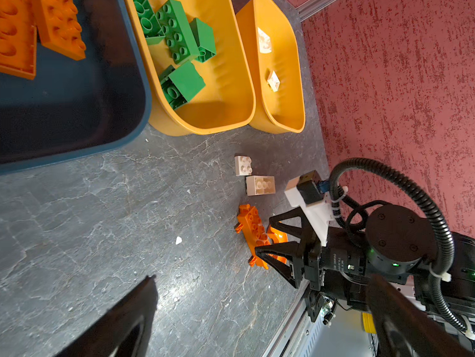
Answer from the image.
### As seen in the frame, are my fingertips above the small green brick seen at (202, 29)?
No.

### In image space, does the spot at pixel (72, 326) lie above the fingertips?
No.

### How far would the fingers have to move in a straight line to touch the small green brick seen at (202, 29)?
~32.3 cm.

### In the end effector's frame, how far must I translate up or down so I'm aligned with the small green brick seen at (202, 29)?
Up 11.2 cm.

